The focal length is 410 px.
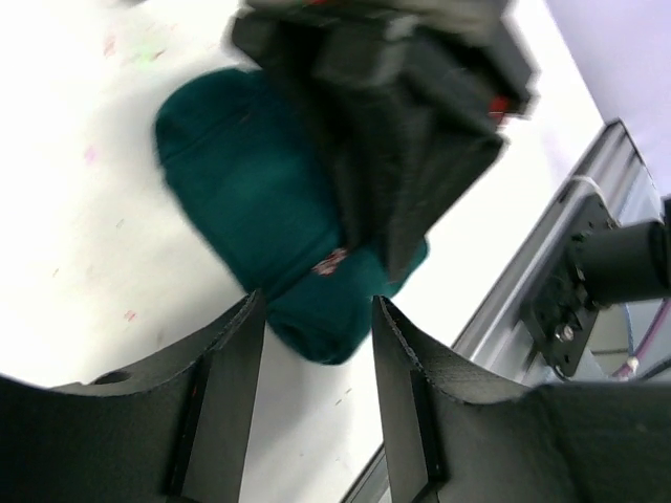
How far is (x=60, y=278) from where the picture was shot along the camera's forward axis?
14.5 centimetres

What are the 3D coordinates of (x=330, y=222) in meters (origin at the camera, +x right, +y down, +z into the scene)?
(-0.002, -0.016, 0.206)

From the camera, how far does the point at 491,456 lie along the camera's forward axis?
0.149 ft

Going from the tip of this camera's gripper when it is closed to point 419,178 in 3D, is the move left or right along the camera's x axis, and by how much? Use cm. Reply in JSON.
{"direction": "right", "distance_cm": 3.8}

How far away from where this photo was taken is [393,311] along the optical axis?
123 mm

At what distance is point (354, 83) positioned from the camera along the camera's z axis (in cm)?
9.7

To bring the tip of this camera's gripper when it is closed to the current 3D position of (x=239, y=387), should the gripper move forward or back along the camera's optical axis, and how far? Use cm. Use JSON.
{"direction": "back", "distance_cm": 3.9}

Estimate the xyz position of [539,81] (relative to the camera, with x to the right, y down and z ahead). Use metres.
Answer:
(0.211, -0.178, 0.417)

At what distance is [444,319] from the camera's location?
0.25 m

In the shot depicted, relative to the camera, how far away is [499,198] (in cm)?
32.1

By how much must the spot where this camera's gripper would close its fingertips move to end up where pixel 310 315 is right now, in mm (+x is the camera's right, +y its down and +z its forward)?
(-3, 7, 17)

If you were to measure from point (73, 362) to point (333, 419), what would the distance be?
11.3cm

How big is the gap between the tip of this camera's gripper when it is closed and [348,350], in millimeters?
29

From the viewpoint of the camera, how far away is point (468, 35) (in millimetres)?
91

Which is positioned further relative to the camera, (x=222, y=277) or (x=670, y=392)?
(x=222, y=277)

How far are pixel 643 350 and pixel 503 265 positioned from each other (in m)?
0.20

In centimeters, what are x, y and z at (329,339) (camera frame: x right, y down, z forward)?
(-0.2, 3.4, 16.5)

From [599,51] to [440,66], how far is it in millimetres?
536

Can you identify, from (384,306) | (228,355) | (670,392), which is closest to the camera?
(670,392)

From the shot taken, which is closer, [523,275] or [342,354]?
[342,354]

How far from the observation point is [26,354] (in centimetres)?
13.5

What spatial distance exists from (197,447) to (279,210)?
12.9cm

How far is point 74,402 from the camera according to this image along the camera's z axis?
42mm

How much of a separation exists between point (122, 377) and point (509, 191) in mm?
324

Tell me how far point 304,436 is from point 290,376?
0.03 metres

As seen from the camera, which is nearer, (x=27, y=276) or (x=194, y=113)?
(x=27, y=276)

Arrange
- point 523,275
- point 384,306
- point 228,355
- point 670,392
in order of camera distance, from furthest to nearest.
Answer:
point 523,275
point 384,306
point 228,355
point 670,392
